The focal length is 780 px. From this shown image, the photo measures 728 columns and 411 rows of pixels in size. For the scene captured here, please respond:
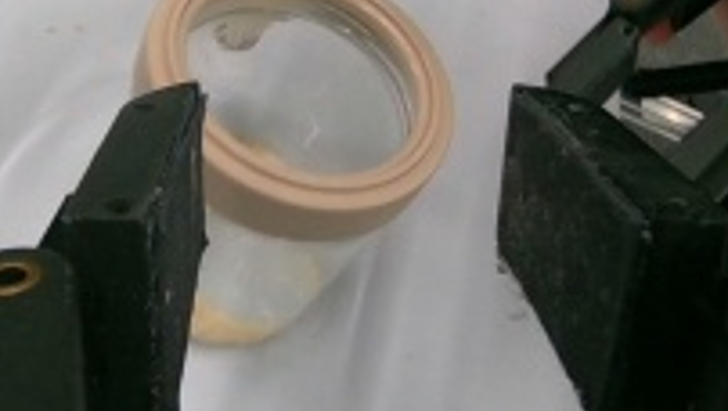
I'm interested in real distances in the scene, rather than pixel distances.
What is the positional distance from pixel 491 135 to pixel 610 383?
0.867 ft

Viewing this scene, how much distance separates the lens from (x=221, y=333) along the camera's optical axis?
24.2 cm

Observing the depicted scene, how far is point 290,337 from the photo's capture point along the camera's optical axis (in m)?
0.258

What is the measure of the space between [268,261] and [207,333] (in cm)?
5.6

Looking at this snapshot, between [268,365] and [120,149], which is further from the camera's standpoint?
[268,365]

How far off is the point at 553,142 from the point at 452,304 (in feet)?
0.664

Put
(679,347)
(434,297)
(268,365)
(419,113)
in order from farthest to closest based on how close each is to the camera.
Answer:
(434,297) > (268,365) > (419,113) > (679,347)

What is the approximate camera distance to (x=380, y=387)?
0.864 feet

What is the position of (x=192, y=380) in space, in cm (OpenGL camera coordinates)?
(-5.3, -5.3, -23.9)

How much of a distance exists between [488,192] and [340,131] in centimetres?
7.0

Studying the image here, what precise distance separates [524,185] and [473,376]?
0.625 feet

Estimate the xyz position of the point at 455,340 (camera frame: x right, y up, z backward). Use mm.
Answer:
(31, -47, -283)

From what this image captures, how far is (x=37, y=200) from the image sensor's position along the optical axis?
0.244 m

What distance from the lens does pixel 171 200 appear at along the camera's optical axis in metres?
0.083

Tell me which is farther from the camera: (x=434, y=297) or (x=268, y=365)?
(x=434, y=297)

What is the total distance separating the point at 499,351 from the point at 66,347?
24.1 cm

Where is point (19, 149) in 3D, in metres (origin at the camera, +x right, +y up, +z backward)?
(-0.115, 0.018, -0.249)

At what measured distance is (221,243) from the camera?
194mm

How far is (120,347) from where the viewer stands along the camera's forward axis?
0.253 feet

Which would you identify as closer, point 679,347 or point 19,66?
point 679,347

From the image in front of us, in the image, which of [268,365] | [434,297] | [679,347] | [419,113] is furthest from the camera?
[434,297]

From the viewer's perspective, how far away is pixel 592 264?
8.3cm

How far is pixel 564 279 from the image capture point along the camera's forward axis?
0.295ft
